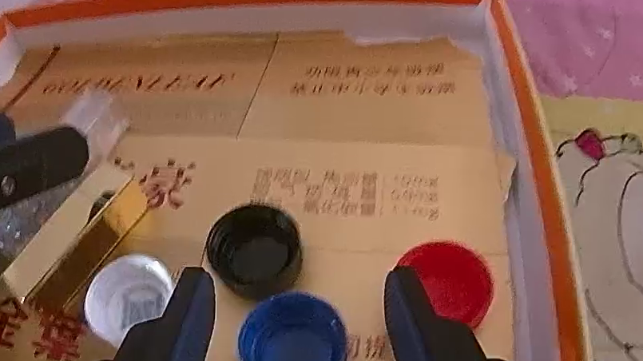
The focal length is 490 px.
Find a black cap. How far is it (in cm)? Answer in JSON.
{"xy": [255, 240], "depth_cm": 15.9}
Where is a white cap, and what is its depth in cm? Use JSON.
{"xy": [129, 298], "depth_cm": 15.1}
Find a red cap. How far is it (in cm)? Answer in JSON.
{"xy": [449, 282], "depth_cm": 14.0}
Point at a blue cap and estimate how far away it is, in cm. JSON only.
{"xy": [293, 343], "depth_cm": 13.7}
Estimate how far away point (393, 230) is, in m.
0.163
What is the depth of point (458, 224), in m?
0.161
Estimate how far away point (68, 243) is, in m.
0.152
